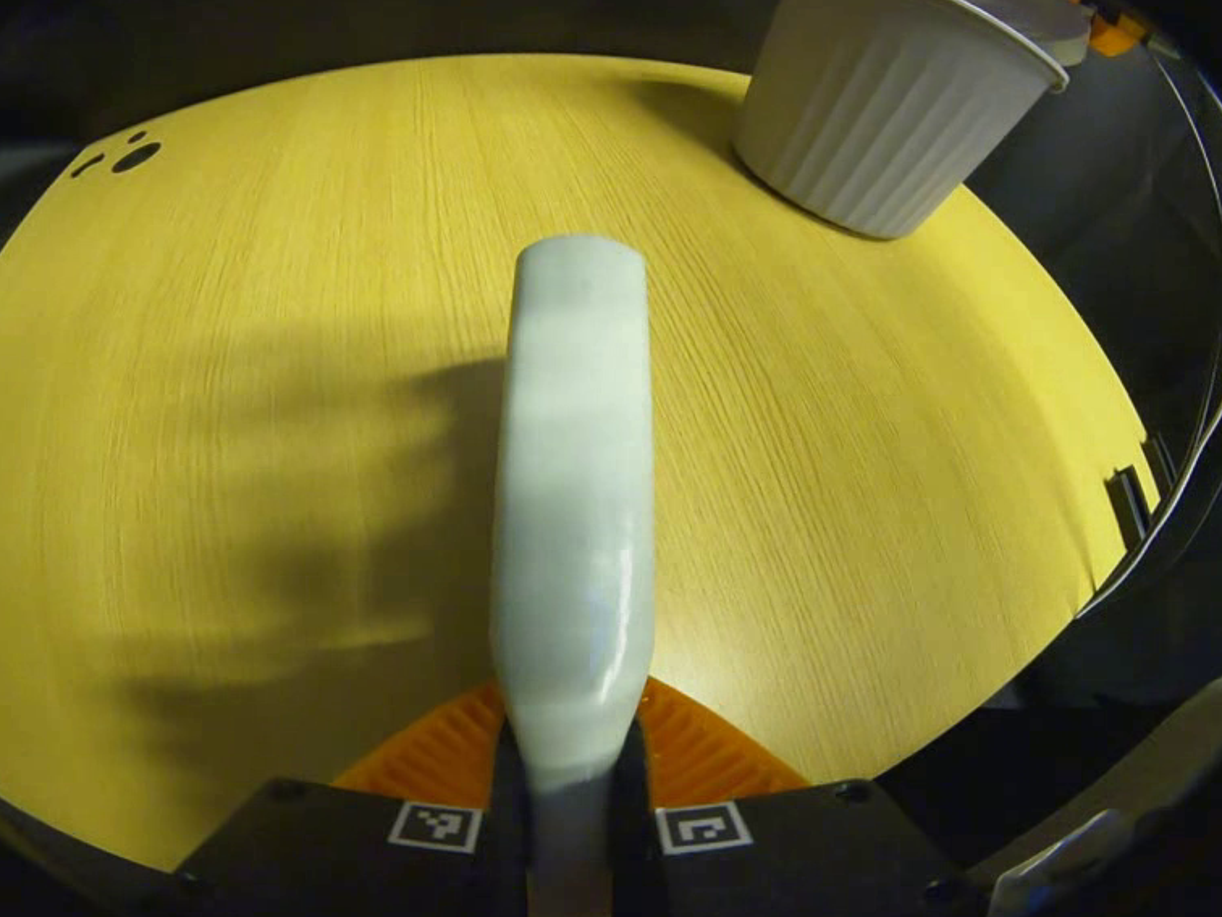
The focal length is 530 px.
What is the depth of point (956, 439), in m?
0.232
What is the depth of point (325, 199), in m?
0.243
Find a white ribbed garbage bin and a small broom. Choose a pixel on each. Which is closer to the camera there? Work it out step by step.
White ribbed garbage bin: at (878, 110), depth ≈ 20.0 cm
Small broom: at (573, 498), depth ≈ 10.6 cm
Depths: 10.6 < 20.0
Closer: small broom
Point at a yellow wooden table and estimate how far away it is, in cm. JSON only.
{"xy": [210, 384], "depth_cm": 19.0}
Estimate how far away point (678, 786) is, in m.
0.082
